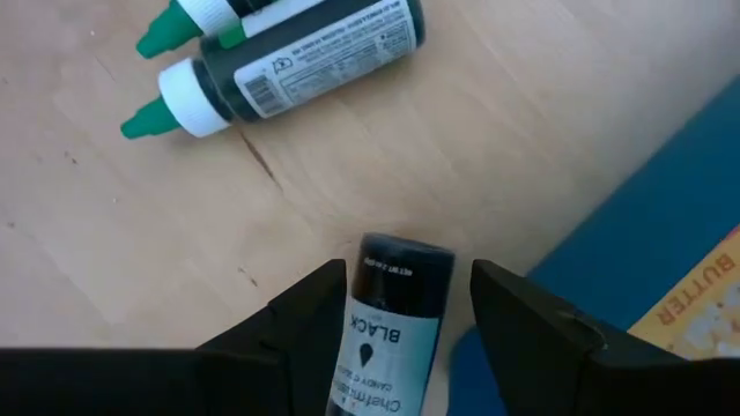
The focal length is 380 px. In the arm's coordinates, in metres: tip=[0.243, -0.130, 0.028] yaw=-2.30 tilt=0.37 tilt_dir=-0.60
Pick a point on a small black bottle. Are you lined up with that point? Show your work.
Small black bottle: at (393, 329)
Spot straight below the gripper: (407, 274)
Error right in the image ≈ -0.005 m
Error up in the image ≈ -0.017 m
Image right, in the arm's axes = (cos(yaw), sin(yaw)) = (cos(-2.30), sin(-2.30)) = (-0.666, -0.746)
Image up, in the arm's axes = (-sin(yaw), cos(yaw)) = (0.746, -0.666)
Move = error right × image right + error up × image up = -0.005 × (-0.666, -0.746) + (-0.017) × (0.746, -0.666) = (-0.009, 0.015) m
New position = tip + move = (0.243, -0.130) + (-0.009, 0.015) = (0.234, -0.115) m
Distance to move = √((-0.009)² + 0.015²) = 0.017 m
Lined up (within 0.02 m)? 0.017 < 0.02, so yes
